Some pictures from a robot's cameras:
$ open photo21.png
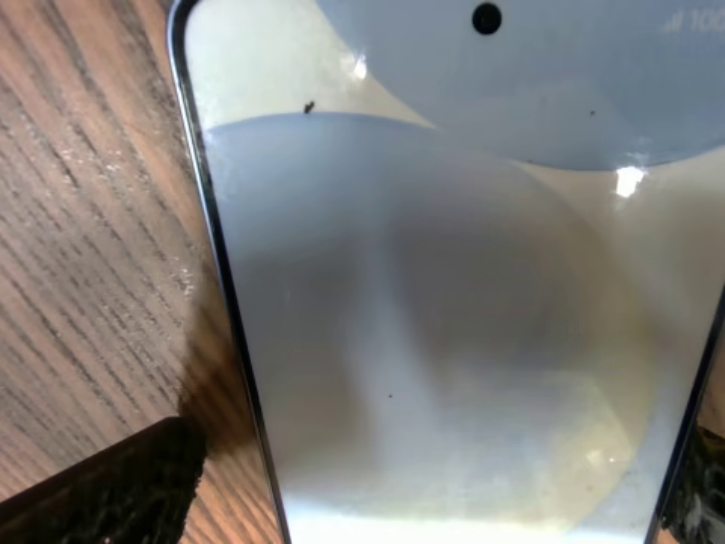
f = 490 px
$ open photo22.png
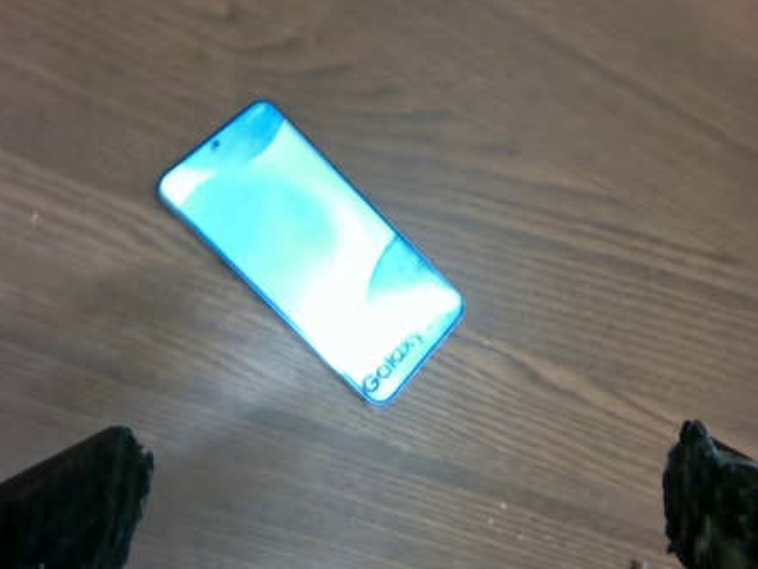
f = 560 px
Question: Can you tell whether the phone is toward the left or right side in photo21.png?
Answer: right

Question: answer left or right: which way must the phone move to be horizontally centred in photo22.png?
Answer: right

